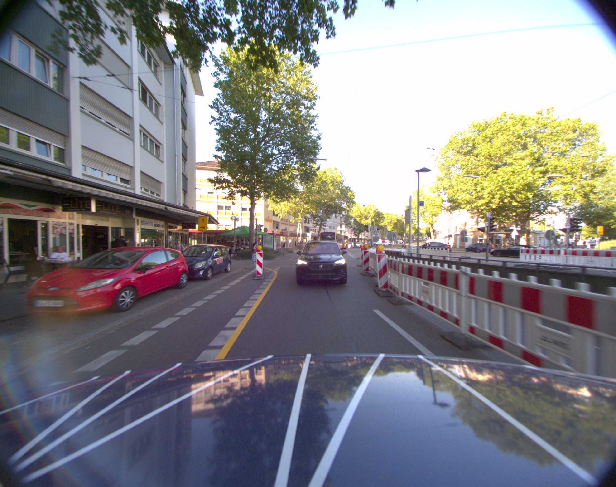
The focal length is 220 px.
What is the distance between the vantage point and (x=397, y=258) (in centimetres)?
1073

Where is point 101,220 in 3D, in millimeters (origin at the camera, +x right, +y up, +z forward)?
(-10818, 1302, 11244)

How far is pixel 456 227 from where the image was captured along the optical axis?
51.1 metres

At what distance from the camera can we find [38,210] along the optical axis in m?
8.08

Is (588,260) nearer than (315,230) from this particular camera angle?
Yes

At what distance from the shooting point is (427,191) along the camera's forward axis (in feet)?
213

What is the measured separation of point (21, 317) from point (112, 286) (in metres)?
1.41

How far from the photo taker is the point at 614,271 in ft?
29.8

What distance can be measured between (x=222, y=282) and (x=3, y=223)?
280 inches

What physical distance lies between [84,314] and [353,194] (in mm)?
48561

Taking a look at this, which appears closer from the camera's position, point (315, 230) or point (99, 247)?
point (99, 247)

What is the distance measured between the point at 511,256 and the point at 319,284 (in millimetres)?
26035

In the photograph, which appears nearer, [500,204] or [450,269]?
[450,269]

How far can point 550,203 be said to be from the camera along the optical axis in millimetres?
36362

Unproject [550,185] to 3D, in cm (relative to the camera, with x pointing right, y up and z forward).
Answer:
(3864, 962, 3460)

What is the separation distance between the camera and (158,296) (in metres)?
6.86

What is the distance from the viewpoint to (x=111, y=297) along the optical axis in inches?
183

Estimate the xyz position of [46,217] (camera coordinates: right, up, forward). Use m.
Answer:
(-10.10, 1.09, 8.31)

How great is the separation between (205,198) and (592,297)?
42233mm

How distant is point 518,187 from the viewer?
28886 mm

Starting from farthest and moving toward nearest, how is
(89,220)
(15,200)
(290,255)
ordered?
(290,255)
(89,220)
(15,200)

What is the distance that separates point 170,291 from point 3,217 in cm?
590

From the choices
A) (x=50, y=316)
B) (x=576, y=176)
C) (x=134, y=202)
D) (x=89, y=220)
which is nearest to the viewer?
(x=50, y=316)
